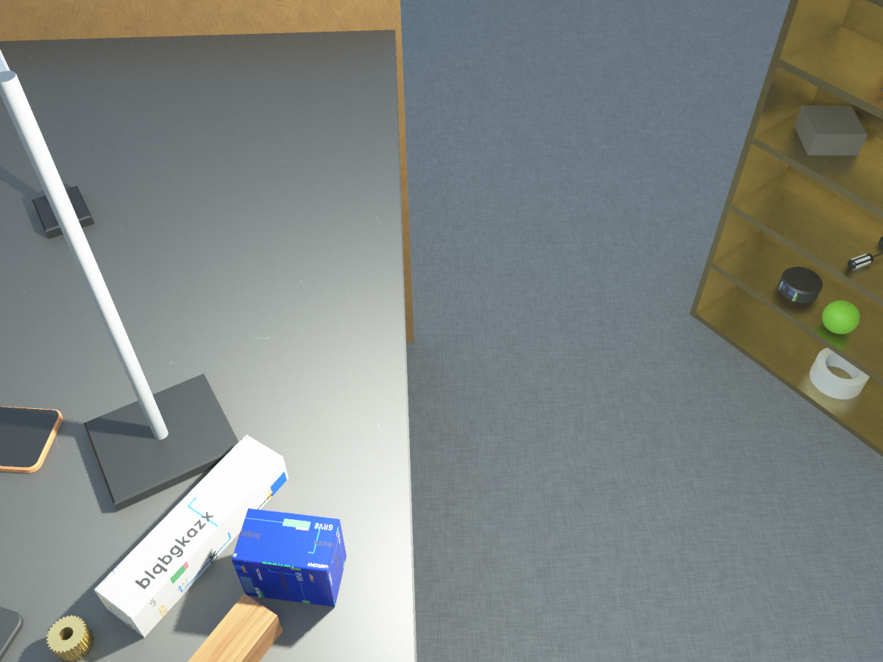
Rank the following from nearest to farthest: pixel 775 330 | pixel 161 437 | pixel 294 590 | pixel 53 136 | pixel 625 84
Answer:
pixel 294 590 → pixel 161 437 → pixel 53 136 → pixel 775 330 → pixel 625 84

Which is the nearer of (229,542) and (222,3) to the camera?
(229,542)

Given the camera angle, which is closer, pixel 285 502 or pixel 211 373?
pixel 285 502

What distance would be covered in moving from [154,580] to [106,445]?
17.8 cm

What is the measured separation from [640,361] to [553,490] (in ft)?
1.356

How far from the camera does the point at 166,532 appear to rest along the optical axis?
730mm

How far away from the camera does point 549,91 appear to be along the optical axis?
2684 millimetres

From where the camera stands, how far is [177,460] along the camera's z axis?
2.655 feet

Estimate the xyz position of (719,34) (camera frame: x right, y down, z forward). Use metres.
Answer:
(0.969, -1.033, 2.919)

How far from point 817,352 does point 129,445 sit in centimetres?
161.6

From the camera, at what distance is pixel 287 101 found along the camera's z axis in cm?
124.8

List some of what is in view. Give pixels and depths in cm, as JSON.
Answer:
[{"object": "gear", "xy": [70, 638], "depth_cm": 68.5}]

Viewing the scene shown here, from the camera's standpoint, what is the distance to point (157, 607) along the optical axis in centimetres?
70.5

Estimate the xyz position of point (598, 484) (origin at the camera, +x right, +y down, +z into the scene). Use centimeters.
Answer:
(32.2, 31.4, 171.6)

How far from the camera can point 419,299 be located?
2.069 m

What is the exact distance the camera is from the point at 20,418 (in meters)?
0.851

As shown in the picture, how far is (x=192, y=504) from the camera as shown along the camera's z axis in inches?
29.50

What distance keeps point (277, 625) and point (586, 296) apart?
149.9 centimetres
